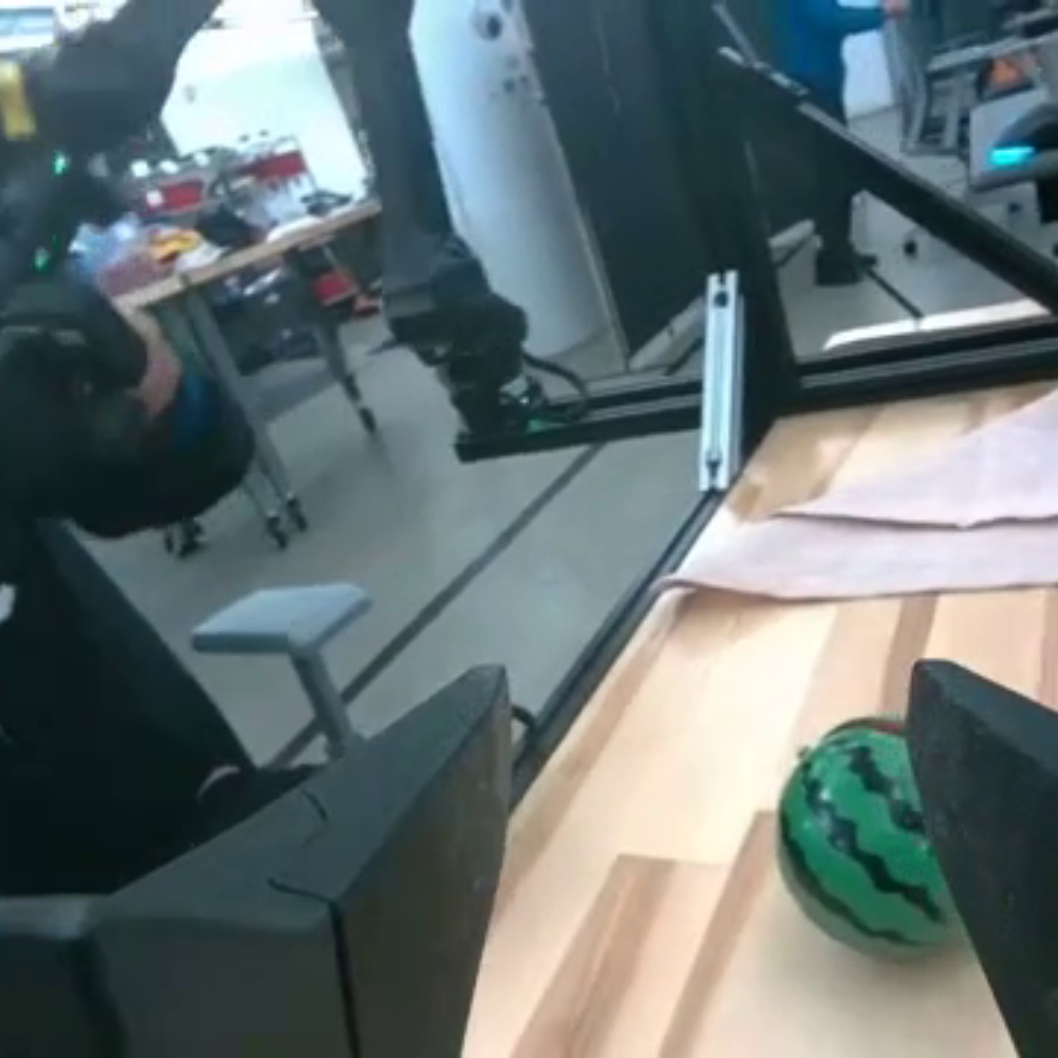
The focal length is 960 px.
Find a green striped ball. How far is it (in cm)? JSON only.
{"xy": [862, 871], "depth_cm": 23.8}
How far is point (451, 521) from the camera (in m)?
3.189
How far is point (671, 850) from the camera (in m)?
0.326
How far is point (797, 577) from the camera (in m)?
0.454
